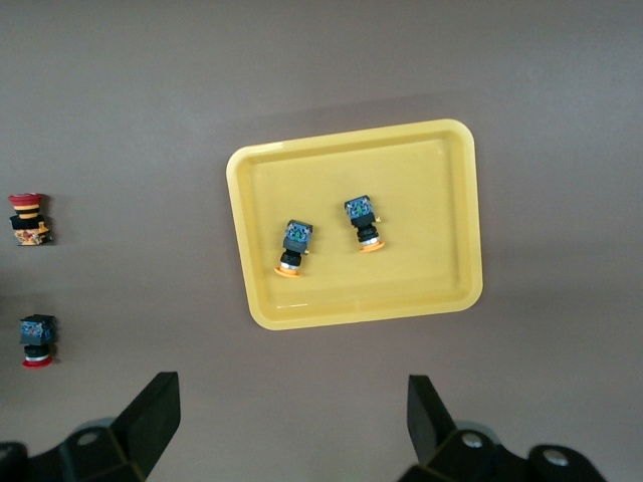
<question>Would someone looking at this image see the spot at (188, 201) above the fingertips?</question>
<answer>Yes.</answer>
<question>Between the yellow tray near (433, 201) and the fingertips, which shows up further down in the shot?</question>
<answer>The fingertips.</answer>
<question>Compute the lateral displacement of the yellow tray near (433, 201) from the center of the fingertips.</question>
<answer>6.7 inches to the right.</answer>
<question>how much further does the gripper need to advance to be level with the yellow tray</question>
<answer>Around 15.5 inches.</answer>
